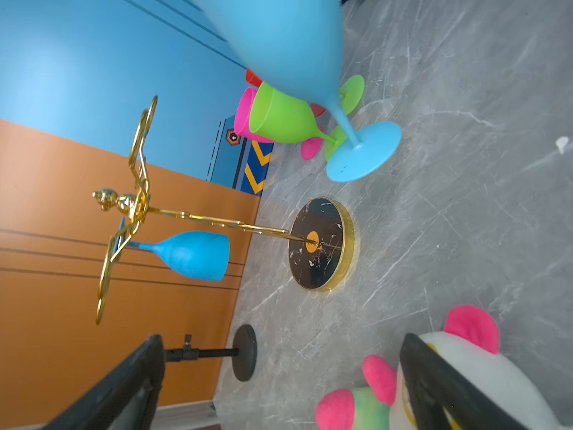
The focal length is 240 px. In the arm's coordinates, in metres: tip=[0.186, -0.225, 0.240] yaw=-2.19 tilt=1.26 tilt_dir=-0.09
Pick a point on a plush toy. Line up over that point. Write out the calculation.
Plush toy: pixel (374, 406)
Spot straight below the gripper: (486, 348)
Gap right in the picture ≈ -0.104 m
Gap up in the picture ≈ -0.046 m
Picture right, in the arm's axes = (cos(yaw), sin(yaw)) = (cos(-2.19), sin(-2.19)) = (-0.580, -0.814)
Picture up, in the arm's axes = (-sin(yaw), cos(yaw)) = (0.814, -0.580)
Move = gap right · picture right + gap up · picture up = -0.104 · (-0.580, -0.814) + (-0.046) · (0.814, -0.580) = (0.023, 0.111) m
Target = tip + move = (0.186, -0.225) + (0.023, 0.111) = (0.209, -0.114) m
Length of the move = √(0.023² + 0.111²) = 0.113 m
Lined up before moving (within 0.02 m)? 0.113 ≥ 0.02, so no
